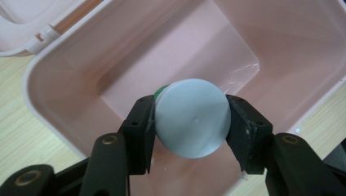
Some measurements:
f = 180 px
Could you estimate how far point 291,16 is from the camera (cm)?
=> 17.3 cm
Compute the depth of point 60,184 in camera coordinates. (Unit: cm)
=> 6.1 cm
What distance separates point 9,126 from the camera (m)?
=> 0.222 m
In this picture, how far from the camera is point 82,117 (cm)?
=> 15.1 cm
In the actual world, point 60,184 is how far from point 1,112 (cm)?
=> 23.6 cm
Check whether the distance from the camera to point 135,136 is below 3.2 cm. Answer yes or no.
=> no
